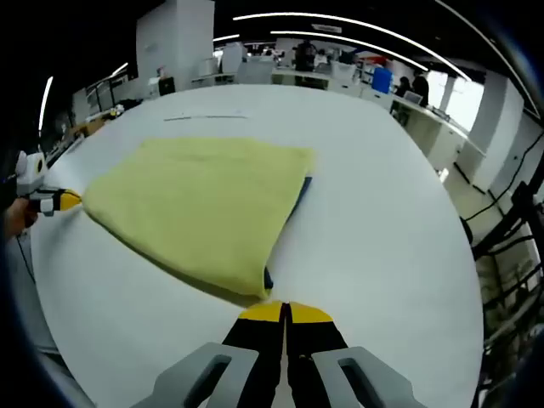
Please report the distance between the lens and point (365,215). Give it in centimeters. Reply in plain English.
The estimated depth of point (365,215) from the camera is 18.2 cm.
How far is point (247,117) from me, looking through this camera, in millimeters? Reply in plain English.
Looking through the camera, point (247,117) is about 367 mm away.
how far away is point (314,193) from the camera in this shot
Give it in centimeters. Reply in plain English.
Relative to the camera, point (314,193) sits at a depth of 20.0 cm.
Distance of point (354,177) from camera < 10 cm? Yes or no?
no
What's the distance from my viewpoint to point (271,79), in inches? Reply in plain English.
Relative to the camera, point (271,79) sits at a depth of 52.7 in.
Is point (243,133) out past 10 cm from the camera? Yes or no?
yes
